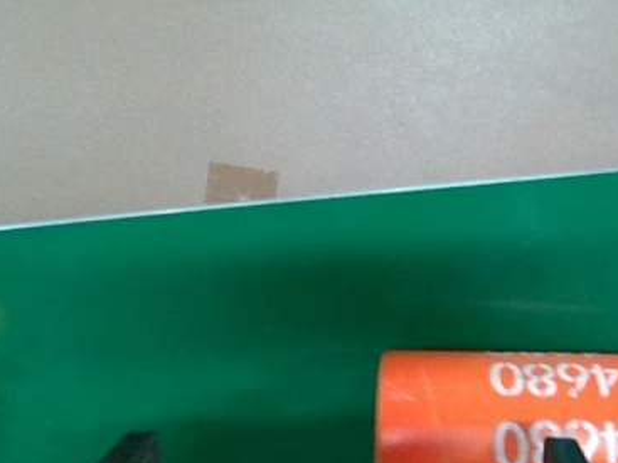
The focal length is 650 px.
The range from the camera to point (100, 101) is 28.4 centimetres.
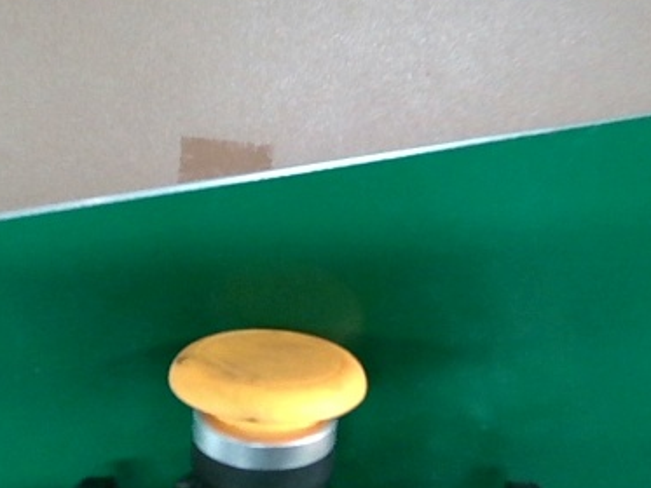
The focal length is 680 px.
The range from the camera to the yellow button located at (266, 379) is 13.4 centimetres.
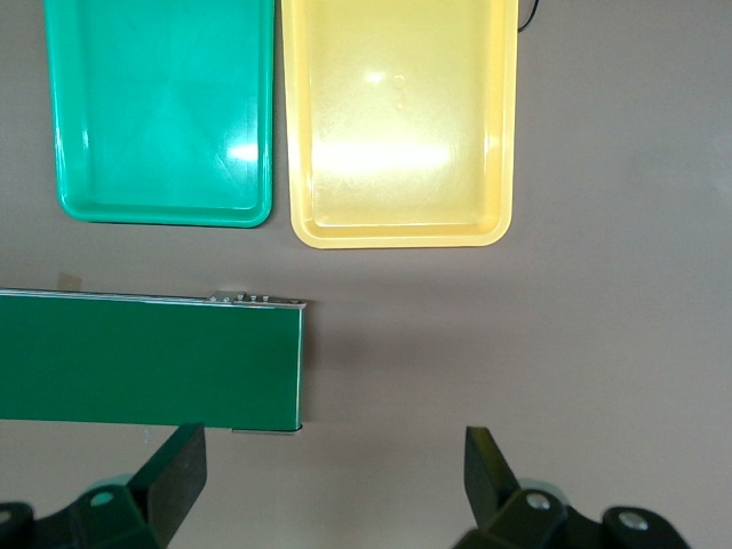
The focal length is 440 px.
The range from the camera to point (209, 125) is 53.5 centimetres.
